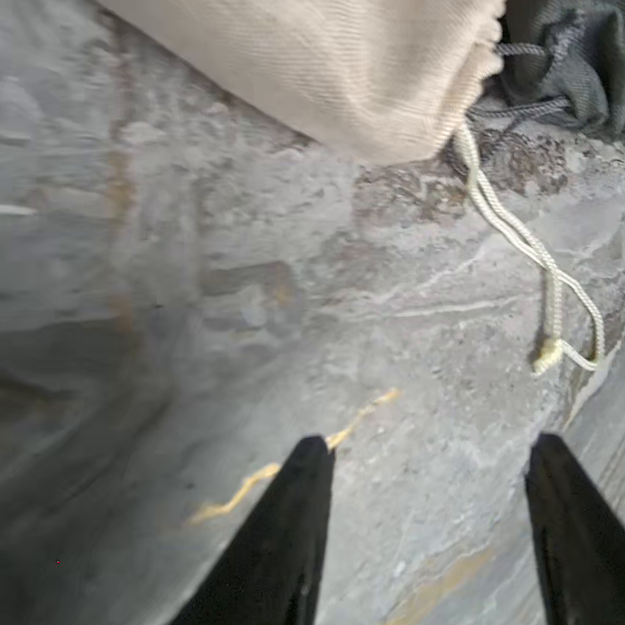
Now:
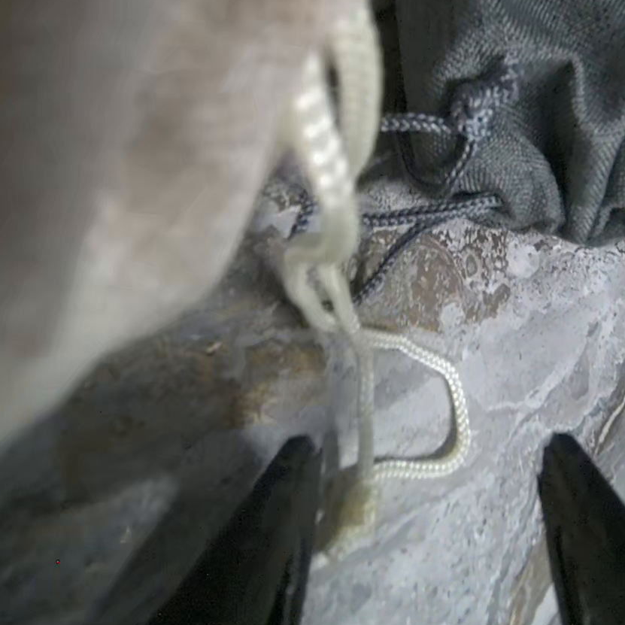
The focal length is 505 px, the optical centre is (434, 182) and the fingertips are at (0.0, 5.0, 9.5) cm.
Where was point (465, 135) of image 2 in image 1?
[554, 55]
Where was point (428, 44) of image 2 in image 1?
[529, 3]
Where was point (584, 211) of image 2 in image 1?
[621, 108]
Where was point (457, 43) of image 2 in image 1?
[548, 2]
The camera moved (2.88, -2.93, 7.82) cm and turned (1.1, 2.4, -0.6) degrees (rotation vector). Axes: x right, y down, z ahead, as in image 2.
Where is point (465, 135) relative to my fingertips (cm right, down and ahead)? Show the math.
Match in image 1: (554, 55)
Lens distortion: small
Corrected for the turn = (554, 55) rotated by (-1.1, -2.4, 0.6) degrees = (533, 67)
Parallax in x = 533 − 465 = 68 px
Pixels from centre = 533 − 434 = 99 px
Depth = (focal length × move right − pixels from centre × move ahead) ÷ parallax = (505 × 2.88 − 99 × 7.82) ÷ 68 = (1454.4 − 774.18) ÷ 68 = 680.22 ÷ 68 = 10.0 cm
Right of the camera = (x − centre x) × depth ÷ focal length = (465 − 434) × 10.0 ÷ 505 = 0.6 cm
Down from the camera = (y − centre y) × depth ÷ focal length = (135 − 182) × 10.0 ÷ 505 = -0.9 cm
Offset = (right, down, depth) − fingertips = (0.6, -0.9, 10.0) − (0.0, 5.0, 9.5) = (0.6, -5.9, 0.5) cm
Would closing now pinch that exact spot? no
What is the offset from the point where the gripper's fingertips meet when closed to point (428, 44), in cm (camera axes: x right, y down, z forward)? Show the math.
Match in image 1: (529, 3)
Lens distortion: small
Corrected for the turn = (529, 3) rotated by (-1.1, -2.4, 0.6) degrees = (508, 16)
Parallax in x = 508 − 428 = 80 px
Pixels from centre = 508 − 434 = 74 px
Depth = (focal length × move right − pixels from centre × move ahead) ÷ parallax = (505 × 2.88 − 74 × 7.82) ÷ 80 = (1454.4 − 578.68) ÷ 80 = 875.72 ÷ 80 = 10.9 cm
Right of the camera ≈ -0.1 cm
Down from the camera ≈ -2.8 cm
Offset = (right, down, depth) − fingertips = (-0.1, -2.8, 10.9) − (0.0, 5.0, 9.5) = (-0.1, -7.8, 1.4) cm
Would closing now pinch that exact spot? no
